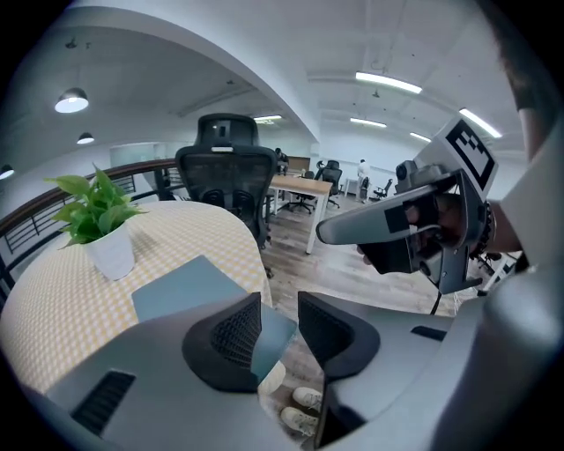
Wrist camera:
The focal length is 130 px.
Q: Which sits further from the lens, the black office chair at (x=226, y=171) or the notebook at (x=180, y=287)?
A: The black office chair is further.
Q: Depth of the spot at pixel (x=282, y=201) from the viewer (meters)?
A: The camera is 3.161 m from the spot at pixel (x=282, y=201).
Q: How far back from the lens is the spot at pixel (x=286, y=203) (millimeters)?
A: I'd estimate 3090 mm.
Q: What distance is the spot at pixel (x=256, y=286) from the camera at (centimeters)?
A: Its depth is about 21.2 cm.
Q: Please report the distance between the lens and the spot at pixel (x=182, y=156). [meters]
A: Close to 0.505 m.
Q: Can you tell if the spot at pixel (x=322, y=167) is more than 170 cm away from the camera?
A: yes
